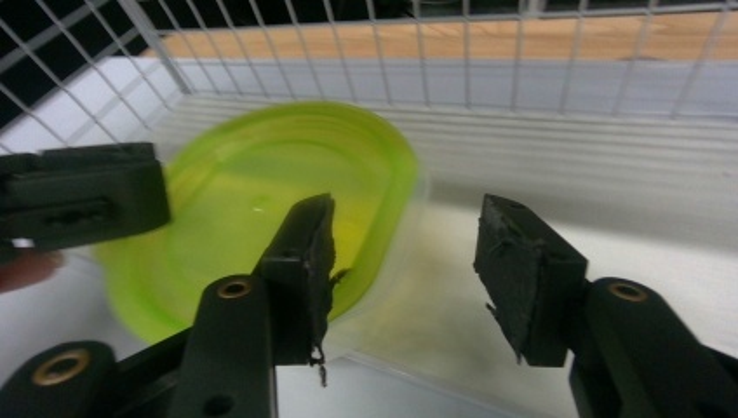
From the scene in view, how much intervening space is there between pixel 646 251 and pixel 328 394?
0.14 meters

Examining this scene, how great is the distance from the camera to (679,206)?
0.524 feet

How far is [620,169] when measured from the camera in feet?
0.58

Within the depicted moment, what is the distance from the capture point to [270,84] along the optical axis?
29.4 centimetres

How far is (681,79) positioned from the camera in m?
0.21

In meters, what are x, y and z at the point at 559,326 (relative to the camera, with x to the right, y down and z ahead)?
(0.039, 0.024, 0.076)

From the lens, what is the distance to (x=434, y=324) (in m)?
0.15

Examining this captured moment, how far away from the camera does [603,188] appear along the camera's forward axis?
0.17 m

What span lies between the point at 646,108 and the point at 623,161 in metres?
0.04

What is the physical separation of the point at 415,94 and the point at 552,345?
19.7cm

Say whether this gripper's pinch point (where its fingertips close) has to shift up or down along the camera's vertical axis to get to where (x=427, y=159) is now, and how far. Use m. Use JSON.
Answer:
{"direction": "up", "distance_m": 0.034}

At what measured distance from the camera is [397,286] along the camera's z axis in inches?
6.55

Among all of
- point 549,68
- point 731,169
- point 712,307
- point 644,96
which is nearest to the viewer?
point 712,307

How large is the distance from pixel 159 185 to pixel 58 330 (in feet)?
0.50

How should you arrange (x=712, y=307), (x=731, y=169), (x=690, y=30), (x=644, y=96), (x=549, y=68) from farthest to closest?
(x=690, y=30) > (x=549, y=68) > (x=644, y=96) > (x=731, y=169) > (x=712, y=307)

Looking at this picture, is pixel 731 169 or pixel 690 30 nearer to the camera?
pixel 731 169

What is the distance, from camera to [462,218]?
18.1 centimetres

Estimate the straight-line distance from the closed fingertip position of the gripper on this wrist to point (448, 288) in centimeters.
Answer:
6.1

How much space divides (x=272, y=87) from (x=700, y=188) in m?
0.27

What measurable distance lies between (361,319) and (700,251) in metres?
0.14

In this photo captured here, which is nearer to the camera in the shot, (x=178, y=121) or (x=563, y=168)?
(x=563, y=168)

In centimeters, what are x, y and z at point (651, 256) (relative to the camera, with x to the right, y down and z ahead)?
(11.3, 1.9, 14.9)

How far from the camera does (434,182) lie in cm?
19.8

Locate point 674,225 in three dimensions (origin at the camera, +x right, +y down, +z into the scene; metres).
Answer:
(0.127, 0.007, 0.155)

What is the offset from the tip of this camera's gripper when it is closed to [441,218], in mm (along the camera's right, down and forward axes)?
(26, -2, 71)

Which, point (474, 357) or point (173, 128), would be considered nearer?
point (474, 357)

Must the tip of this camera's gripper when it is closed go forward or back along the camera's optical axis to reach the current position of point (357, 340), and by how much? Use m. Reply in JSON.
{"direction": "forward", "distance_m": 0.043}
